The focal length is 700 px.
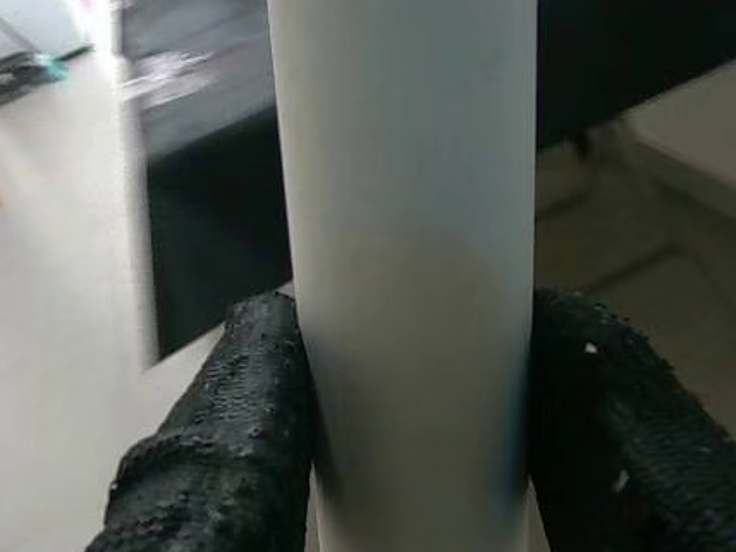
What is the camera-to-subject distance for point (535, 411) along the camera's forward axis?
8.5 cm

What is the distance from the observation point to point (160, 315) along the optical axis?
438 mm

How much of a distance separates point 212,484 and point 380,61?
41 mm

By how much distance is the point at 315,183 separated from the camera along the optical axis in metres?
0.075

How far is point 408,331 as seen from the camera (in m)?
0.075

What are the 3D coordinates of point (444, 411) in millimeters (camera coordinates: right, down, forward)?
(9, 15, 79)

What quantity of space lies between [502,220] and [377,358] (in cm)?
2.0

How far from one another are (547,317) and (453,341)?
0.014 metres

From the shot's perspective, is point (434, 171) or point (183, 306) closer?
point (434, 171)

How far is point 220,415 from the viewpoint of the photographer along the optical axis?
0.067 m

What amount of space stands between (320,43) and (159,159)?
38.1cm

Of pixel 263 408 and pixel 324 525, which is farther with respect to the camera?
pixel 324 525

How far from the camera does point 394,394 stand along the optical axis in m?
0.078

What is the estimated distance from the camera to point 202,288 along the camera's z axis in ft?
1.446

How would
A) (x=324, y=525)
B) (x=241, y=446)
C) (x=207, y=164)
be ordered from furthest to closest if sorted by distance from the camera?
(x=207, y=164), (x=324, y=525), (x=241, y=446)

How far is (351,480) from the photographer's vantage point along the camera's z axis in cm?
8.6

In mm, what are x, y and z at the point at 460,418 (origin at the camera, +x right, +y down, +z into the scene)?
(10, 16, 79)

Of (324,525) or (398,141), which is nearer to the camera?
(398,141)

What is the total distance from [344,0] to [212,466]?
0.145 ft

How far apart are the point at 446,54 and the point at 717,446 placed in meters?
0.043

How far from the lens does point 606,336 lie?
7.5 centimetres

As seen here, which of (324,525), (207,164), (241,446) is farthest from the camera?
(207,164)

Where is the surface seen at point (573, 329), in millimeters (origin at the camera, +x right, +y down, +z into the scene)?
(23, 6, 78)
